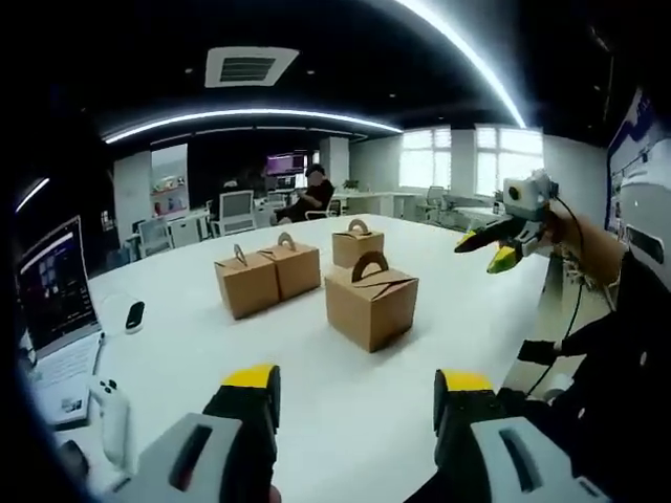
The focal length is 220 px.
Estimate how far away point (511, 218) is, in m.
0.30
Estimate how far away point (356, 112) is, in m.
3.90
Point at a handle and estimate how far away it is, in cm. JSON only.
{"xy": [371, 257], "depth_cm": 29.7}
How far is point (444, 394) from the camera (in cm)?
8.0
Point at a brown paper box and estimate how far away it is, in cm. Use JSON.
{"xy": [371, 304], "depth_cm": 24.9}
